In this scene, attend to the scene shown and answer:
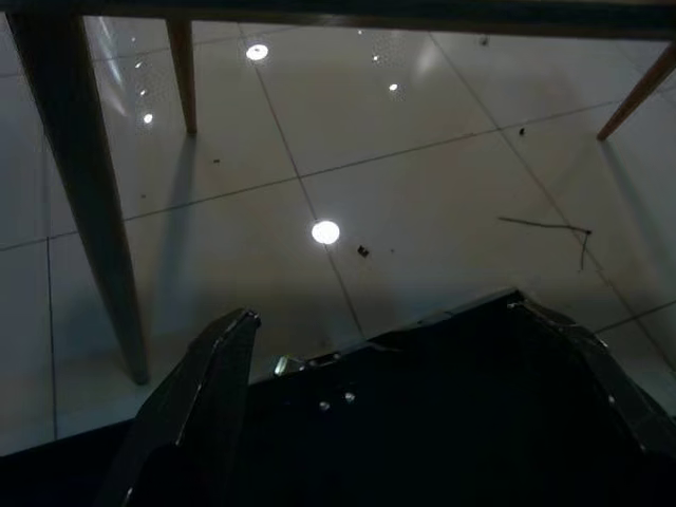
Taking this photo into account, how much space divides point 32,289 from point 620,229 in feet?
4.427

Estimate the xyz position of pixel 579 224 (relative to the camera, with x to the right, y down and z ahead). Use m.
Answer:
(0.577, -0.077, 1.070)

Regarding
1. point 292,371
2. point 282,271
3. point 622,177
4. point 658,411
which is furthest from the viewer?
point 622,177

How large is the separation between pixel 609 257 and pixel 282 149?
2.767 ft

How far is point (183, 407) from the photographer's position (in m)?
0.075

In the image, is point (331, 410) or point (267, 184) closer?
point (331, 410)

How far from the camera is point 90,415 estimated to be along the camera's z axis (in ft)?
2.647

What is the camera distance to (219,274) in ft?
3.116

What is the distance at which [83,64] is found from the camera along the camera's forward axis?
1.100ft

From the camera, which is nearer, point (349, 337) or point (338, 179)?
point (349, 337)

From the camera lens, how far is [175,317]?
0.893 m

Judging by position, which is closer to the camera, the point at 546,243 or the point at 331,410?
the point at 331,410

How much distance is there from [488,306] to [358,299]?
10.92 inches

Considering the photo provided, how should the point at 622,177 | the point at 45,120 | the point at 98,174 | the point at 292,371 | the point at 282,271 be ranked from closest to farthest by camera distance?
the point at 45,120
the point at 98,174
the point at 292,371
the point at 282,271
the point at 622,177

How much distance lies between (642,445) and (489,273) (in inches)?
37.71

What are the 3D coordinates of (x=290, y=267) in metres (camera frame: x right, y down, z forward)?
(-0.115, 0.027, 0.966)

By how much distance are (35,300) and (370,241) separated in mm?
724

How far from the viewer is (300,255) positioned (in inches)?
38.75

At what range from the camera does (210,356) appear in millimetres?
84

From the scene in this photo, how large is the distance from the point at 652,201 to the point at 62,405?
1411 mm

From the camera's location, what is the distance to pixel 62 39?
0.307m

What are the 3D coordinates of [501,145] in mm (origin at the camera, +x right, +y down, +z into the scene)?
(435, -304, 1204)

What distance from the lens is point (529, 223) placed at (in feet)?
3.483
